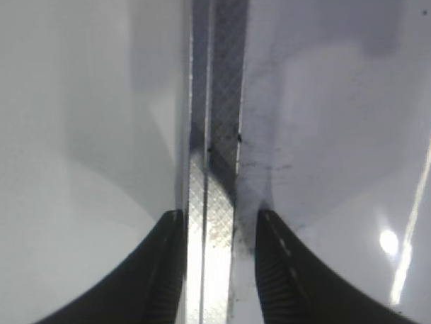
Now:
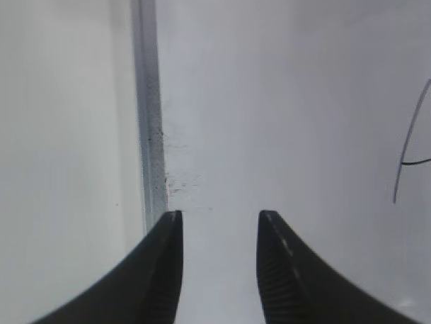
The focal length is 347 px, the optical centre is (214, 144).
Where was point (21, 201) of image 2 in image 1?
out of view
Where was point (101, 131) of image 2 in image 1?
[96, 117]
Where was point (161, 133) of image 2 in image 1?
[236, 134]
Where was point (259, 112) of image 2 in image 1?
out of view
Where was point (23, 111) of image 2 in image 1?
out of view
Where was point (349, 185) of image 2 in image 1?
out of view
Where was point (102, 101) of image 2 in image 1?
[100, 43]
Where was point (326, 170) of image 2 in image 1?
out of view
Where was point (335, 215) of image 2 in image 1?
out of view
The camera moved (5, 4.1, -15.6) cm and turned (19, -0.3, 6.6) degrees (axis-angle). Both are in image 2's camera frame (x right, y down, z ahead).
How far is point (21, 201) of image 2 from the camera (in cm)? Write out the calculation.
Same point in image 1: out of view, so can't triangulate
Estimated depth: about 25.1 cm
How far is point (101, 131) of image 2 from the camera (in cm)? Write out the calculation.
Same point in image 1: (96, 117)
Lens distortion: small
Corrected for the turn = (96, 117) rotated by (-19, 0.3, -6.6) degrees = (98, 248)
Shift in y = 248 - 131 = 117 px
Pixels from centre = 248 - 144 = 104 px
Depth = (focal length * move down - pixels from centre * move ahead) / shift = (347 * 4.1 - 104 * (-15.6)) / 117 = (1422.7 - (-1622.4)) / 117 = 3045.1 / 117 = 26.0 cm
